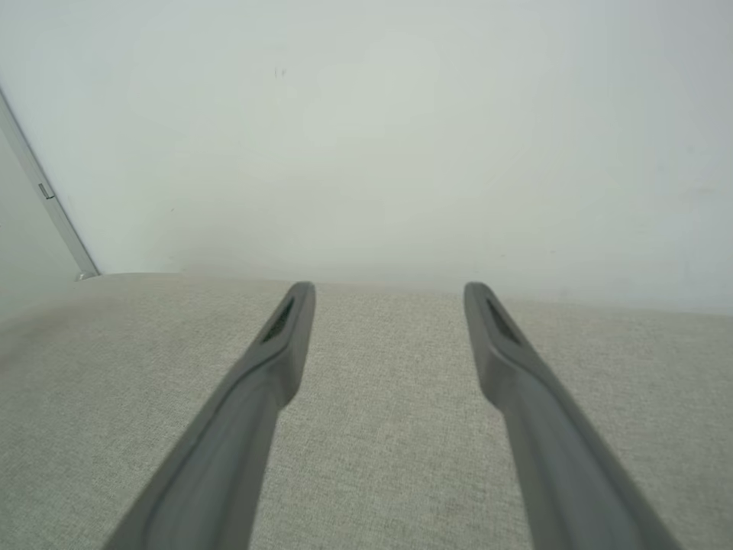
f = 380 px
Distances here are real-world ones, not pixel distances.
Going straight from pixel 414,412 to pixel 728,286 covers 48.8 centimetres.
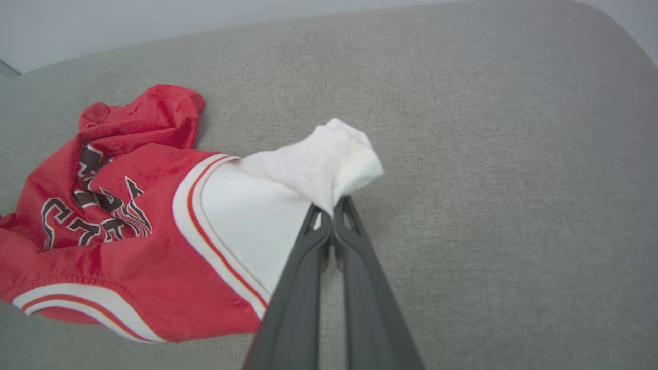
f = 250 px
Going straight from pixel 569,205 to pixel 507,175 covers 4.8 centimetres.
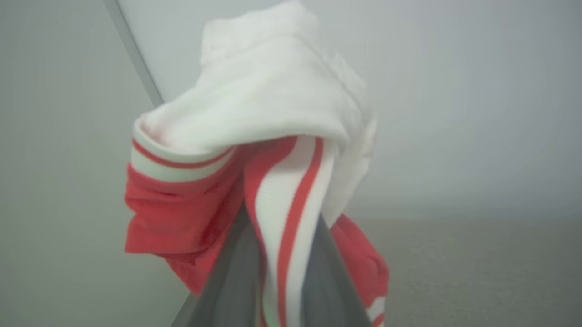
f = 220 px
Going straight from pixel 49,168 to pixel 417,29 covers 69.2 centimetres.
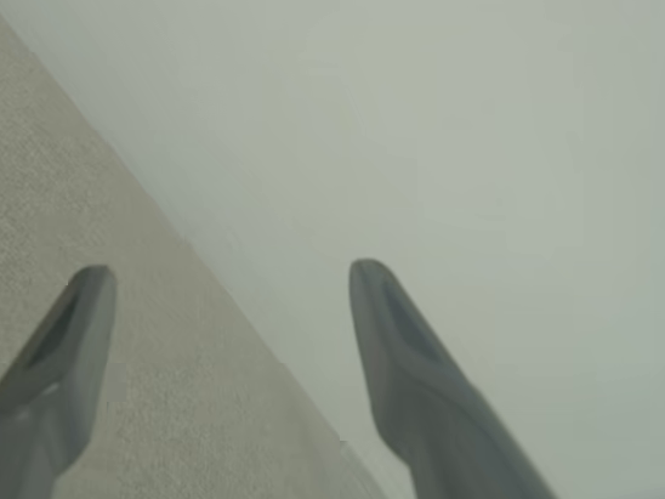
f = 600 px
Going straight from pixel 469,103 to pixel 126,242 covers 42.6 centimetres.
